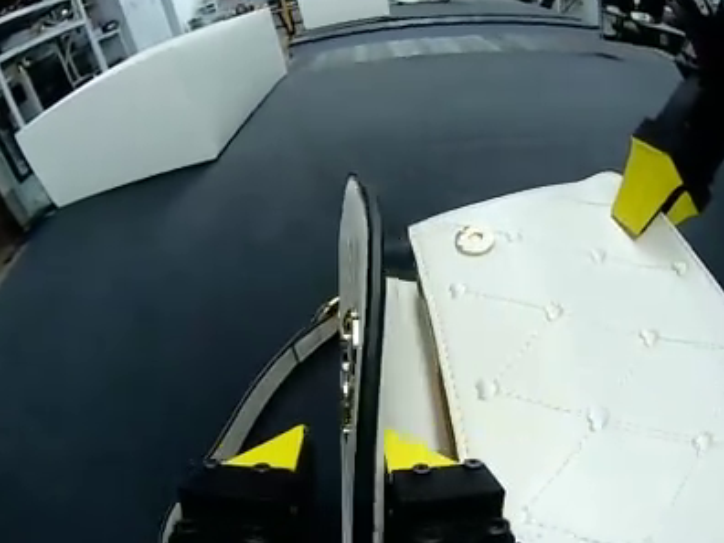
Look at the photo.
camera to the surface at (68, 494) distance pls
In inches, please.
5.8 inches

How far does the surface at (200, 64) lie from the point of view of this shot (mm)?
372 millimetres

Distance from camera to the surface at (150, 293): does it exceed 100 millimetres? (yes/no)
Yes

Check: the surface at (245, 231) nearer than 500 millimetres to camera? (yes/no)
Yes

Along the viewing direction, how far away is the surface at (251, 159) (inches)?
15.9 inches

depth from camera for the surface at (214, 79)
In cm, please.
40.8 centimetres

